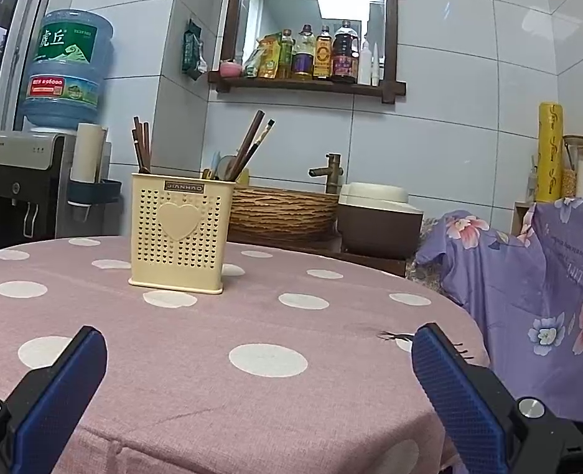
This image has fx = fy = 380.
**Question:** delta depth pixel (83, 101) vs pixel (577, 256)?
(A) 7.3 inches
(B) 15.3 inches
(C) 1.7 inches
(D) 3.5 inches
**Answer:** (A)

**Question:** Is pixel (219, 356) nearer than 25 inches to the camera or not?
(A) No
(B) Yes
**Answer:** (B)

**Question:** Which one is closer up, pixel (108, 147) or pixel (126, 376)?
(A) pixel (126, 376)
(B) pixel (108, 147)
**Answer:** (A)

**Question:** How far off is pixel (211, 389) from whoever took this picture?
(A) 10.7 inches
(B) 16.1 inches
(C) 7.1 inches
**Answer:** (A)

